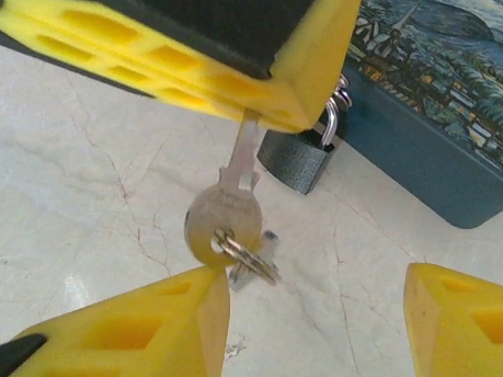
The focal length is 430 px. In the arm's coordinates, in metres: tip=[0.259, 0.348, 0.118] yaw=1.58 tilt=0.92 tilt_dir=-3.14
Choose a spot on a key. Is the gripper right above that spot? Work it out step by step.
Key: at (224, 216)
Spot straight below the gripper: (315, 313)
Offset right in the picture ≈ -0.019 m
Offset up in the picture ≈ 0.013 m
Picture right, in the arm's axes = (cos(yaw), sin(yaw)) = (cos(1.58), sin(1.58)) = (-0.009, 1.000)
Picture up, in the arm's axes = (-sin(yaw), cos(yaw)) = (-1.000, -0.009)
Move = offset right * picture right + offset up * picture up = -0.019 * (-0.009, 1.000) + 0.013 * (-1.000, -0.009) = (-0.013, -0.019) m
Target = tip + move = (0.259, 0.348) + (-0.013, -0.019) = (0.246, 0.329) m
Length of the move = sqrt((-0.013)^2 + (-0.019)^2) = 0.023 m
Lined up (within 0.02 m)? 0.023 >= 0.02, so no
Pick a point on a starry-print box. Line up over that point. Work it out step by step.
Starry-print box: at (489, 70)
Spot straight below the gripper: (315, 313)
Offset right in the picture ≈ 0.061 m
Offset up in the picture ≈ 0.072 m
Picture right, in the arm's axes = (cos(yaw), sin(yaw)) = (cos(1.58), sin(1.58)) = (-0.009, 1.000)
Picture up, in the arm's axes = (-sin(yaw), cos(yaw)) = (-1.000, -0.009)
Move = offset right * picture right + offset up * picture up = 0.061 * (-0.009, 1.000) + 0.072 * (-1.000, -0.009) = (-0.073, 0.060) m
Target = tip + move = (0.259, 0.348) + (-0.073, 0.060) = (0.186, 0.408) m
Length of the move = sqrt((-0.073)^2 + 0.060^2) = 0.094 m
Lined up before moving (within 0.02 m)? 0.094 >= 0.02, so no
